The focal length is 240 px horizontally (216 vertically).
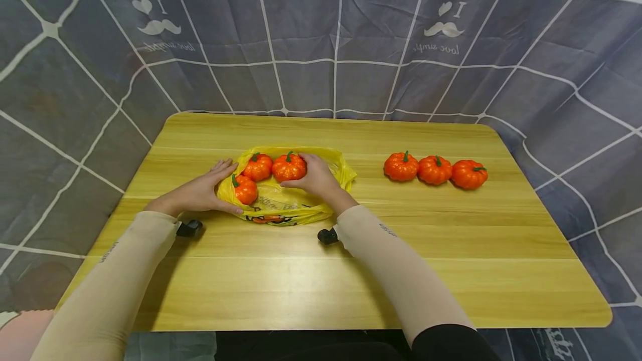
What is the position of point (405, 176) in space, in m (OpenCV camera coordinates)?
(0.196, -0.010, 0.574)

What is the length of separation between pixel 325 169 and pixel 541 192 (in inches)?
22.27

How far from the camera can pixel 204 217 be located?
1.664 ft

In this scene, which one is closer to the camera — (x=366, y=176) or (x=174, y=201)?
(x=174, y=201)

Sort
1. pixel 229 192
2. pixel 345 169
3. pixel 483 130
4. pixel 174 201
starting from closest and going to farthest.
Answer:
1. pixel 174 201
2. pixel 229 192
3. pixel 345 169
4. pixel 483 130

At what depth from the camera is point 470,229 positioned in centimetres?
52.1

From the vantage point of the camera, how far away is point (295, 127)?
0.70 metres

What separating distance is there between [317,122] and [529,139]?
58.8 cm

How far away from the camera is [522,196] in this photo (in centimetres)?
59.4

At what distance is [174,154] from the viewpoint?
607mm

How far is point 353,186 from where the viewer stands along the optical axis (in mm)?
589

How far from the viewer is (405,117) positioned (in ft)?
2.41

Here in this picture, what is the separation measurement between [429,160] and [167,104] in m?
0.73

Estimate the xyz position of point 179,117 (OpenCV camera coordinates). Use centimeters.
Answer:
(-42.6, -20.6, 69.7)

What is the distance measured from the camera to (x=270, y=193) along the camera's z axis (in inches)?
22.12

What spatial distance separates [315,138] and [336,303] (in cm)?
44.9

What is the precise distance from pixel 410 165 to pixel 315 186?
9.88 inches

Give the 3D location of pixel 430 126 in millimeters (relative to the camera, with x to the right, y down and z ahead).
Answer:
(331, -186, 735)

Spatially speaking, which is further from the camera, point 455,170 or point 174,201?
point 455,170

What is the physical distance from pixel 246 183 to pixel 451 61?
574mm

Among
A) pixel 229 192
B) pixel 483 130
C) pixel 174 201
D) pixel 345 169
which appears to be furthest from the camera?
pixel 483 130

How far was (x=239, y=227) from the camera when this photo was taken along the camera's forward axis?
0.51m

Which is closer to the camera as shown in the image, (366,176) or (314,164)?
(314,164)
